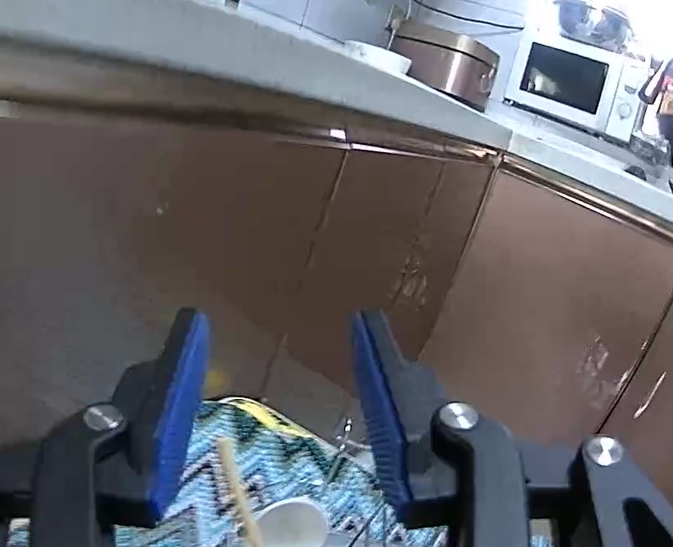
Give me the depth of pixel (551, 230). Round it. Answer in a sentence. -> Looking through the camera, pixel (551, 230) is about 94 cm away.
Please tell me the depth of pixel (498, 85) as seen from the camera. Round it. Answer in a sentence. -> The distance between the lens and pixel (498, 85) is 146 cm.
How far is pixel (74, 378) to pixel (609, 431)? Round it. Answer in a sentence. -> The real-world distance between pixel (74, 378) and pixel (609, 431) is approximately 101 cm.
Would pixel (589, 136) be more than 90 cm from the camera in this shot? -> Yes
